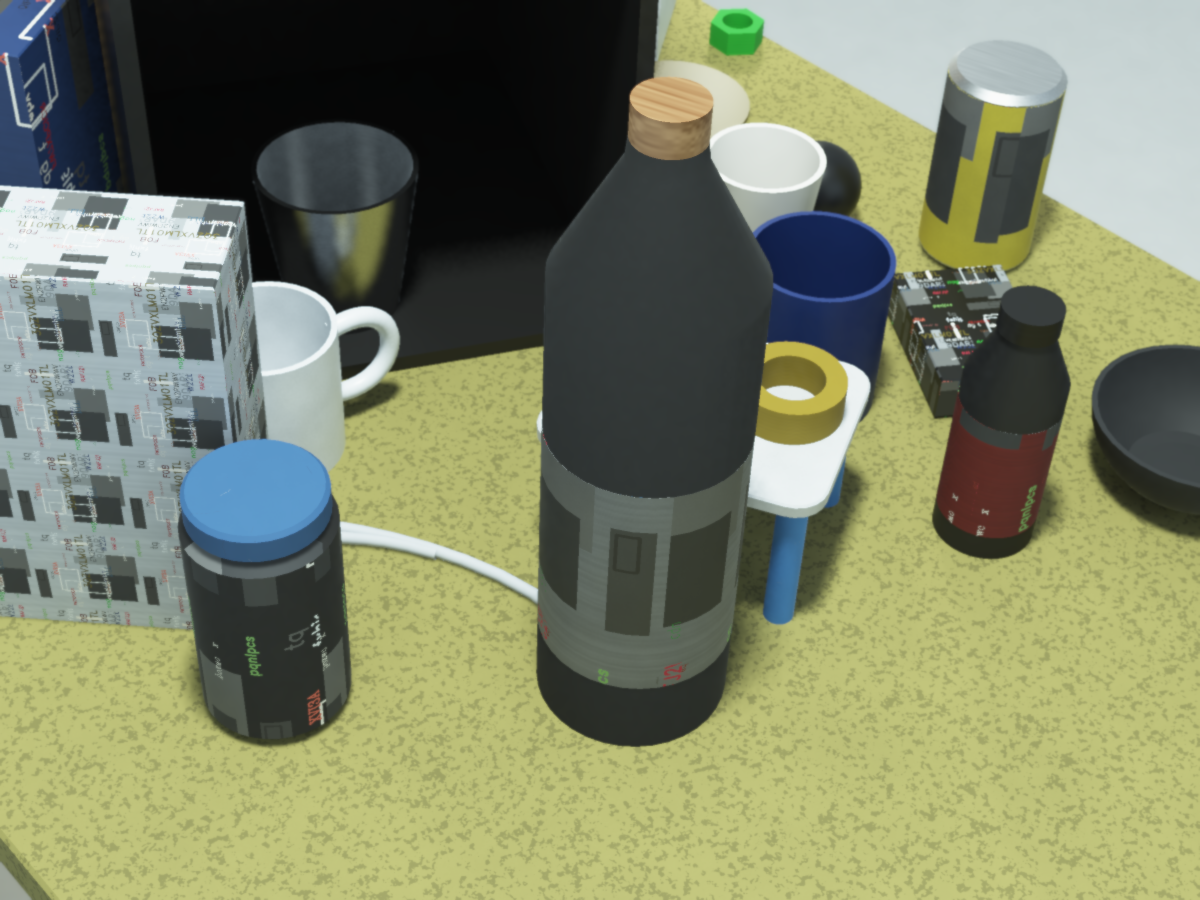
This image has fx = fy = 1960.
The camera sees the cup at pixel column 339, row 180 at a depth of 108.1 cm.
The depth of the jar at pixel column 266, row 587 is 80.3 cm.
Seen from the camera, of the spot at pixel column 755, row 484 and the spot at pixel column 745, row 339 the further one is the spot at pixel column 755, row 484.
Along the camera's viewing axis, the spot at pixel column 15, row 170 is 98.9 cm out.
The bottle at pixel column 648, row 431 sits 75.1 cm from the camera.
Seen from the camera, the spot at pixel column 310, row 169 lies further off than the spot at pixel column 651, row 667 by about 22.9 cm.
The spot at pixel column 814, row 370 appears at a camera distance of 92.8 cm.
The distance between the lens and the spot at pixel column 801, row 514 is 88.4 cm.
